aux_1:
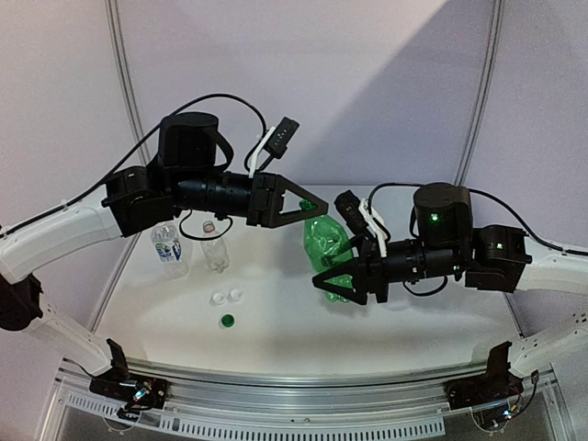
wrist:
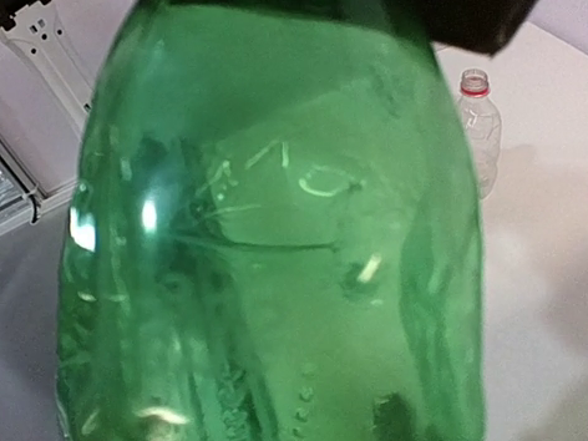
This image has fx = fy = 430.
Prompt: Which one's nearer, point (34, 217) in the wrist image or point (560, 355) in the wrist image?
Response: Point (560, 355) in the wrist image

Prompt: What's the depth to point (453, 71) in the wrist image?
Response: 25.6 inches

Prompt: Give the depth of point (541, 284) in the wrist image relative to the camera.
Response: 15.1 inches

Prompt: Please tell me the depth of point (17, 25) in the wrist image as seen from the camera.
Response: 12.8 inches

